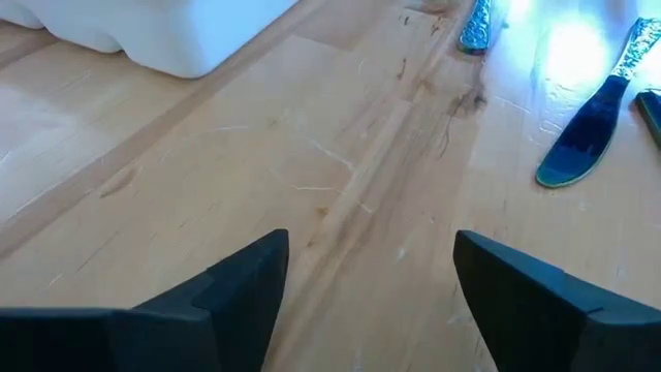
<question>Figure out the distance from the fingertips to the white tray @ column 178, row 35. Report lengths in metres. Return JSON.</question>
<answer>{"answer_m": 0.135}</answer>
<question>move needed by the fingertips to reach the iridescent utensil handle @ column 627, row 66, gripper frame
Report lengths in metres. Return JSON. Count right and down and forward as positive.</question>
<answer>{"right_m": 0.179, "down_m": -0.057, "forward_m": 0.132}</answer>
